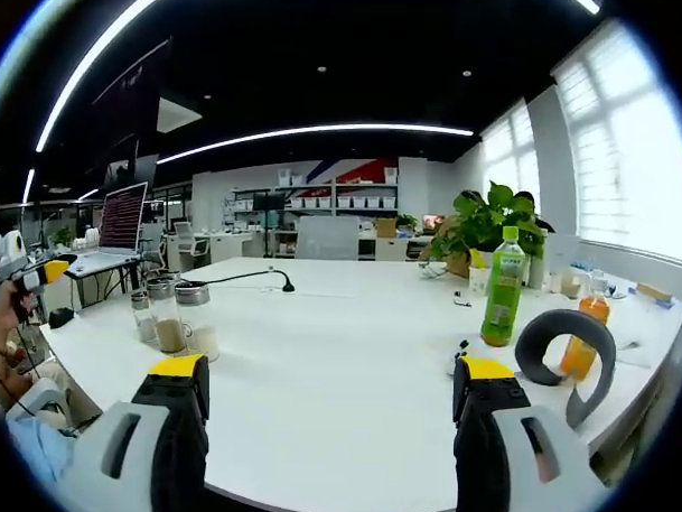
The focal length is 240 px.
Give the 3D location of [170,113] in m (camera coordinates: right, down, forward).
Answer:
(-2.311, -1.952, 2.155)

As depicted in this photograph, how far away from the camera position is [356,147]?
513.5cm

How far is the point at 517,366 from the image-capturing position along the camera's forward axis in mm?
270

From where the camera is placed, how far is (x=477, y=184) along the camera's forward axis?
3.863 m

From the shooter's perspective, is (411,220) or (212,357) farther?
(411,220)

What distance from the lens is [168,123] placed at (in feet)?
7.913

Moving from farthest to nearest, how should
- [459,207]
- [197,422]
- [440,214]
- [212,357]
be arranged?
[440,214], [459,207], [212,357], [197,422]

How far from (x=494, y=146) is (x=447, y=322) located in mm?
3929

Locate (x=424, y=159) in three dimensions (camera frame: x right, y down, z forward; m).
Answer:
(2.032, -2.304, 5.095)

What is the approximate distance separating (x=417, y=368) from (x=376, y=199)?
5.147 m

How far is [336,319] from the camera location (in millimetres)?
508

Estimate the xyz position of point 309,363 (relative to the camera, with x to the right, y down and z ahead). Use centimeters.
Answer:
(-4.7, 16.6, 33.5)

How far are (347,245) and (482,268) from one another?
110.8 centimetres

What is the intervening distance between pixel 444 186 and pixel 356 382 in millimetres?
5694

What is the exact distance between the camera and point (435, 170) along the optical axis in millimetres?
5101

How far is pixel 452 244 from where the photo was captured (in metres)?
0.809

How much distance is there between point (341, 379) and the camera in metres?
0.298

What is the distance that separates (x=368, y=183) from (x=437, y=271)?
14.863 feet

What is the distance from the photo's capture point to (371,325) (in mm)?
479

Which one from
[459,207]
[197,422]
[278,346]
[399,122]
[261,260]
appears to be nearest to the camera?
[197,422]

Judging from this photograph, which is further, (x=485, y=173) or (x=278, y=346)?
(x=485, y=173)

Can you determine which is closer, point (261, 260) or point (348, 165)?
point (261, 260)

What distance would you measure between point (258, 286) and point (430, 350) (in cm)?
58.6
